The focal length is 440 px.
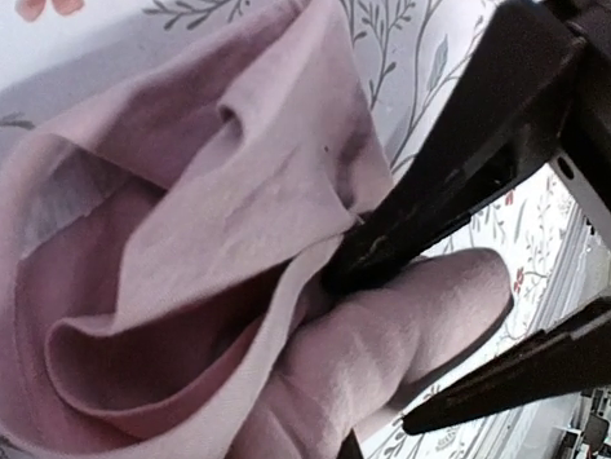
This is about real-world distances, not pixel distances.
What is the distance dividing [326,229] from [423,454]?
0.480 ft

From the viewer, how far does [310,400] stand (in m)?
0.08

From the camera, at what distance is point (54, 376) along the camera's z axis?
0.06 metres

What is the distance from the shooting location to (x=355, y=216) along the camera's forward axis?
3.96 inches

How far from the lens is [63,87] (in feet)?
0.21

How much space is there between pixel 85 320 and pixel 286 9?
73mm

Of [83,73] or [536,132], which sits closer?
[83,73]

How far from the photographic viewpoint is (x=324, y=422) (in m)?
0.07

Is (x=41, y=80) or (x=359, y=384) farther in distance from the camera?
(x=359, y=384)

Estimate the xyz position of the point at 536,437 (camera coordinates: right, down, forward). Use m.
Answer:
(0.246, 0.224, 0.392)

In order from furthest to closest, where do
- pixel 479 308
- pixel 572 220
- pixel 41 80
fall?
1. pixel 572 220
2. pixel 479 308
3. pixel 41 80

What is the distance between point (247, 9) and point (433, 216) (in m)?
0.07

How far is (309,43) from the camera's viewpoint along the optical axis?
3.21 inches

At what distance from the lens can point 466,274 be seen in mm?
106

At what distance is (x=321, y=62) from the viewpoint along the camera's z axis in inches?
3.36

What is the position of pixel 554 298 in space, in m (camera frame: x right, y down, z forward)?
(0.211, 0.059, 0.330)

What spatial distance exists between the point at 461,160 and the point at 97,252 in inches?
2.74

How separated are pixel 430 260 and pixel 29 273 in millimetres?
93

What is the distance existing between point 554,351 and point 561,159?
0.07m

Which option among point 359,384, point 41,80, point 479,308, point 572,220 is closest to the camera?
point 41,80

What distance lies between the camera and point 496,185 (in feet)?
0.38

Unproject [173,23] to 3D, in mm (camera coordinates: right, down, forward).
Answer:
(-25, -39, 76)

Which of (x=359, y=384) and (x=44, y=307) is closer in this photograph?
(x=44, y=307)
